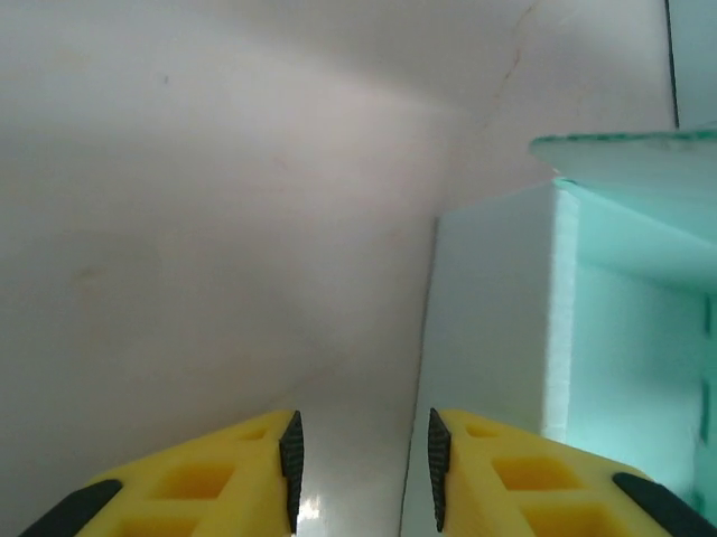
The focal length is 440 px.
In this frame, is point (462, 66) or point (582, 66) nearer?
point (462, 66)

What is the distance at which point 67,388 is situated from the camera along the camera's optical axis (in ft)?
0.258

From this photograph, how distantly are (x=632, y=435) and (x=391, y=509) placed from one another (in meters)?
0.111

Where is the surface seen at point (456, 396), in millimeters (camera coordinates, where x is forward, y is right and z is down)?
(108, 24, 32)

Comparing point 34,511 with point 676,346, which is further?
point 676,346

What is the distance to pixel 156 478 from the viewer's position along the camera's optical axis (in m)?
0.065

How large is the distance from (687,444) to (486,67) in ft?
0.585

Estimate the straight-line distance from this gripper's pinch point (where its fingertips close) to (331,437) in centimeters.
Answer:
1.7

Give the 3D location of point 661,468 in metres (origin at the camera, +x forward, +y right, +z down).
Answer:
(0.177, 0.123, 0.082)

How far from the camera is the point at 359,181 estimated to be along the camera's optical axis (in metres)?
0.113

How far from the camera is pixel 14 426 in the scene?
0.074 meters

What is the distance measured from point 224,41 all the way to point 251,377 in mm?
74

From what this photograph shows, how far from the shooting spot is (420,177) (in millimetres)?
124

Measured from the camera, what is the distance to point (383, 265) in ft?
0.382

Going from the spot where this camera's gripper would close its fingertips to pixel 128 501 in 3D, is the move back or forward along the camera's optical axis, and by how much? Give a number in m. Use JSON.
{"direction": "back", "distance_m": 0.035}

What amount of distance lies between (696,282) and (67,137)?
21.1 centimetres

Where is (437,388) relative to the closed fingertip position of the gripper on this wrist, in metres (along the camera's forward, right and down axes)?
(0.021, 0.019, -0.003)

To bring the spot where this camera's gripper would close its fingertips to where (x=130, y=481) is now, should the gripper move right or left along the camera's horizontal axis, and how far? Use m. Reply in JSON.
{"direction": "left", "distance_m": 0.035}

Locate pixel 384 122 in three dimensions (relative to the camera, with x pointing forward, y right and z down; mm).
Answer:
(118, 7, -39)

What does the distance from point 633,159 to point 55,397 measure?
11.1cm

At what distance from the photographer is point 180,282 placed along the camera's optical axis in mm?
89

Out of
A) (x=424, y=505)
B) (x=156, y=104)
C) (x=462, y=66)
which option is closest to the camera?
(x=156, y=104)

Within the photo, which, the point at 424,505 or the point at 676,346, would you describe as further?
the point at 676,346

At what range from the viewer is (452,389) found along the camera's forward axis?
0.110m

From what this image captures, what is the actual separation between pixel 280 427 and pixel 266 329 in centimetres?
2.4

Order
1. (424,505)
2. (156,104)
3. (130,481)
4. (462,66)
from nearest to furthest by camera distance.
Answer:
(130,481) → (156,104) → (424,505) → (462,66)

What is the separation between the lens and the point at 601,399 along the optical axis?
0.519 ft
